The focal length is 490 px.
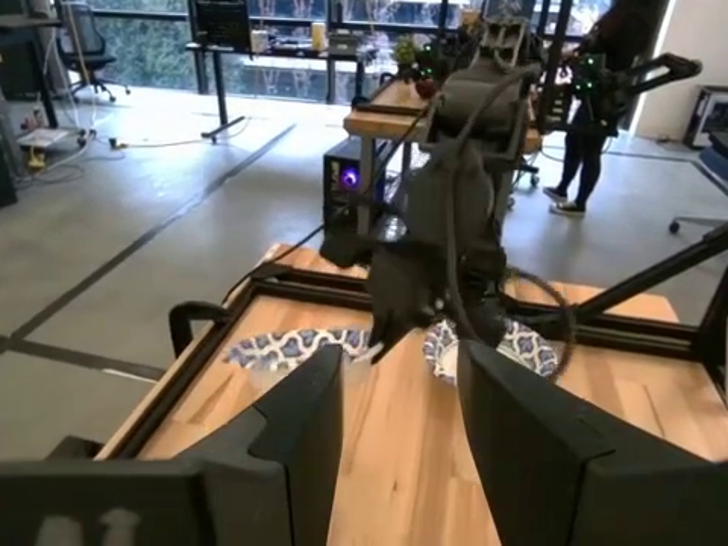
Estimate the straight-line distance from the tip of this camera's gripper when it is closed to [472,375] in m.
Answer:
0.019

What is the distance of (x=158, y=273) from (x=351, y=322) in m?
2.142

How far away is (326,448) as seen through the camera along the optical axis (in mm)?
80

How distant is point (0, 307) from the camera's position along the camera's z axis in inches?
92.13

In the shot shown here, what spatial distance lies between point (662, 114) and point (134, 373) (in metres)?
5.363

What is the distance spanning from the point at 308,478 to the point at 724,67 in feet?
19.189

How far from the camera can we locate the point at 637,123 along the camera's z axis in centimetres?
510.5

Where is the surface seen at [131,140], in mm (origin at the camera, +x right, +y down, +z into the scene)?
(-2250, -1281, 4686)

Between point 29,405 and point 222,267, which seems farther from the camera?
point 222,267

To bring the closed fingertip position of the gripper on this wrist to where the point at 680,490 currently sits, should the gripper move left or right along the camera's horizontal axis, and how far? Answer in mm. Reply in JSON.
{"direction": "right", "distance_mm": 20}

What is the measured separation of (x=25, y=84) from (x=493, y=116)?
572.5cm

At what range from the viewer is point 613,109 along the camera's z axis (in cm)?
197.1

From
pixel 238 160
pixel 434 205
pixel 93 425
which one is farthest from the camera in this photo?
pixel 238 160

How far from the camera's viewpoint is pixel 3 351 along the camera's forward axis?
205.9 cm

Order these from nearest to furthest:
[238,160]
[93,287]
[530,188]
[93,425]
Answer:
[93,425] < [93,287] < [530,188] < [238,160]

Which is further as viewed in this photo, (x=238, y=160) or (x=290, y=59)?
(x=290, y=59)

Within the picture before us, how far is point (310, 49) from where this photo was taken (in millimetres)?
4498

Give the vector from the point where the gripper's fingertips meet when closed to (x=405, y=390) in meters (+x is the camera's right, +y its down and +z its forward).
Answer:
(0.050, 0.143, 0.573)

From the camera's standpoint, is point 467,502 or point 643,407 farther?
point 643,407

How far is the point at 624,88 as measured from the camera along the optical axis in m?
1.907

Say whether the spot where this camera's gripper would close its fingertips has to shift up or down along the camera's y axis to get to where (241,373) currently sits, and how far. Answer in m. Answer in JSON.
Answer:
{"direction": "down", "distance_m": 0.124}

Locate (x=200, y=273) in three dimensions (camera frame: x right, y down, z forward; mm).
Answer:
(-891, 4, 2664)

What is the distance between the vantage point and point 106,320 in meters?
2.269

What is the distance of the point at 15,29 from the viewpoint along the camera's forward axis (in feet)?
12.693

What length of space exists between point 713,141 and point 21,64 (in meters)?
5.706

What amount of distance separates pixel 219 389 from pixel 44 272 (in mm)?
2508

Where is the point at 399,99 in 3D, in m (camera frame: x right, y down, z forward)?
(0.171, -0.843, 2.396)
